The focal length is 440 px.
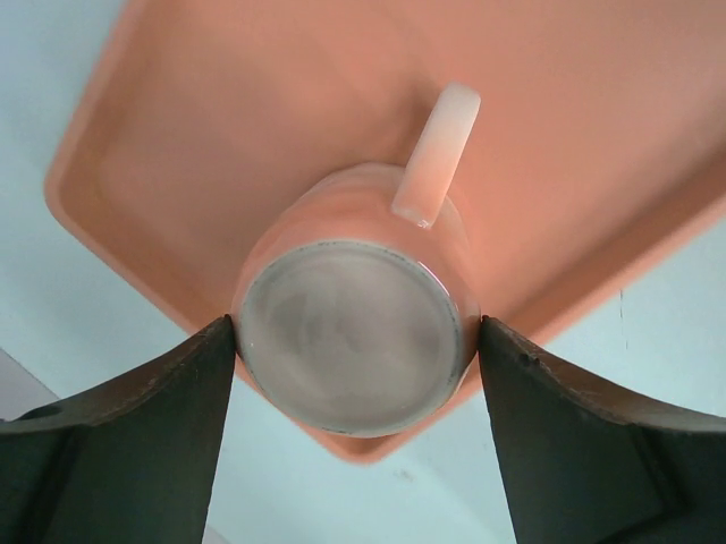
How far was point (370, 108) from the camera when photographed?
19.4cm

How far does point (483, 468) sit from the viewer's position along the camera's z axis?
28.5cm

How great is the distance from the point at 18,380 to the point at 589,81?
41.6 centimetres

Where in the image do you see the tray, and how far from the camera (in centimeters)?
(284, 113), 20.1 centimeters

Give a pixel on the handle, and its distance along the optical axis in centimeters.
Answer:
(437, 153), 14.2 centimeters

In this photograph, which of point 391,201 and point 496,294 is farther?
point 496,294

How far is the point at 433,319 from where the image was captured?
125mm

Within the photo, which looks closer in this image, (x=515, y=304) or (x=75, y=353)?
(x=515, y=304)

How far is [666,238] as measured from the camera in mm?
174

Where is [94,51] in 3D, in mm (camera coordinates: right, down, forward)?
(-134, -111, 217)

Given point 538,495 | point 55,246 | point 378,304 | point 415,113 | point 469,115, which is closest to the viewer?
point 538,495

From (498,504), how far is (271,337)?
0.804 ft

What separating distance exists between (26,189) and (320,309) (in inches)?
9.15

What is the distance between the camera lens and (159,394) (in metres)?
0.090

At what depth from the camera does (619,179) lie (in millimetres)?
189

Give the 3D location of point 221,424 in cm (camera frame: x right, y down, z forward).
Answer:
(-4.2, 4.5, 12.9)

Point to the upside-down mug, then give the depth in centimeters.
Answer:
[357, 312], 12.7 centimeters

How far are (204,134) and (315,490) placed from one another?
25.3 cm

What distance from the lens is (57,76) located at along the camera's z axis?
0.740 feet

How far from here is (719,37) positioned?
6.50 inches
